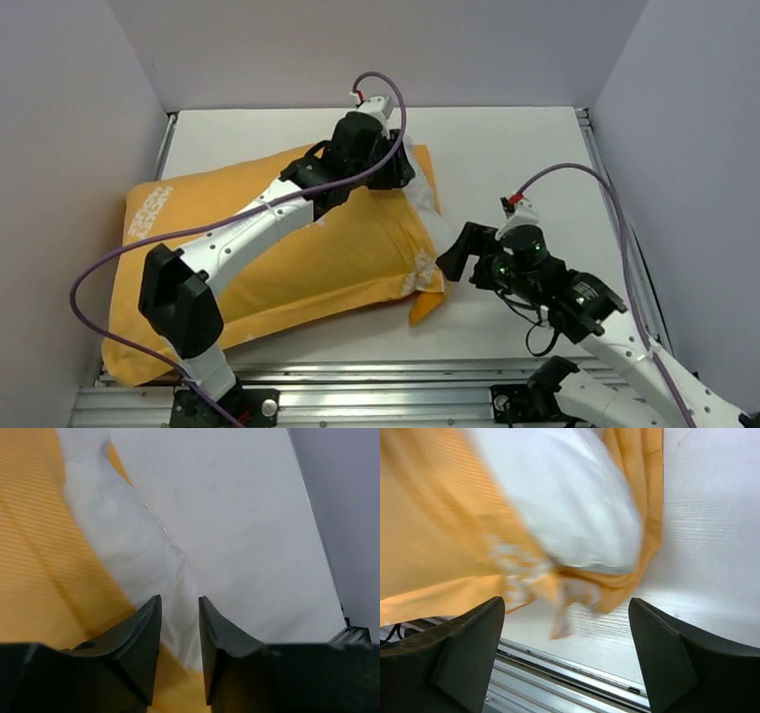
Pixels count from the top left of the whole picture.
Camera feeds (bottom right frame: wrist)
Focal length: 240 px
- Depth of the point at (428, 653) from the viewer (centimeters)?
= 7.1
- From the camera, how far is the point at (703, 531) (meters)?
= 0.254
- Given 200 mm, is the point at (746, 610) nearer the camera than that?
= No.
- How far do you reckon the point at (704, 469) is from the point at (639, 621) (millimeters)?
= 209
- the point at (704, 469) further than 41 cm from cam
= No.
